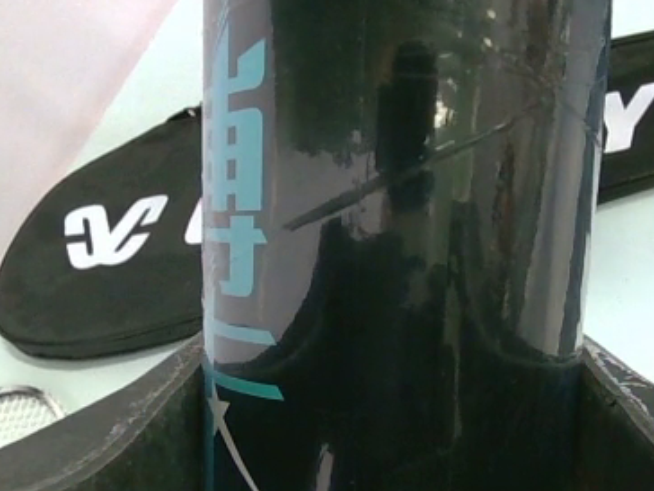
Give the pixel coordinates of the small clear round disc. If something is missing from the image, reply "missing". missing
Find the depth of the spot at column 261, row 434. 106 millimeters
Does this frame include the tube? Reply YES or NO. YES
